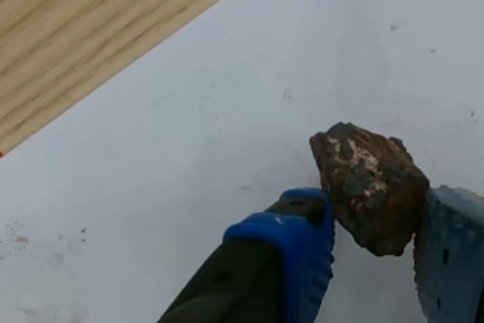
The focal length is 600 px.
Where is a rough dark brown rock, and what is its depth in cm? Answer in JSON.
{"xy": [374, 184], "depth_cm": 13.3}
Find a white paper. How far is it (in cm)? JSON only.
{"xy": [407, 25], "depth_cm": 12.7}
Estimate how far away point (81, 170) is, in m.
0.133
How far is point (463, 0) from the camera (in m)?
0.125
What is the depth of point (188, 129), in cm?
13.2
